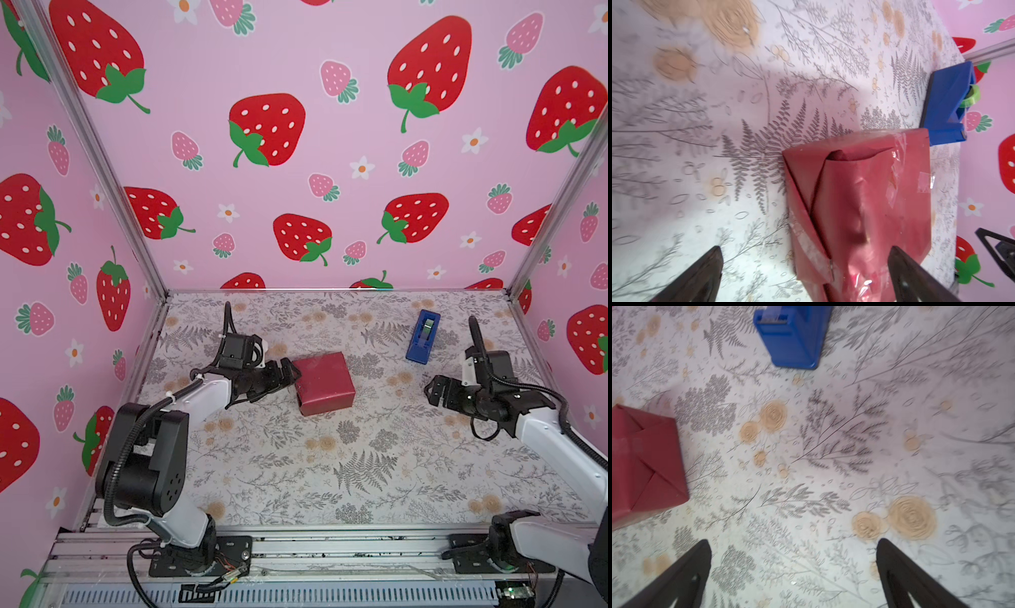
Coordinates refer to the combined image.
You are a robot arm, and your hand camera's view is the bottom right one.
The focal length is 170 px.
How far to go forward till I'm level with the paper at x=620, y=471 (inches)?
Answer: 4.3
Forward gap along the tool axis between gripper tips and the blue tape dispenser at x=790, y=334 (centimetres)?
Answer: 12.5
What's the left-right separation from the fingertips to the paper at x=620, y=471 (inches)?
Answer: left 8.0
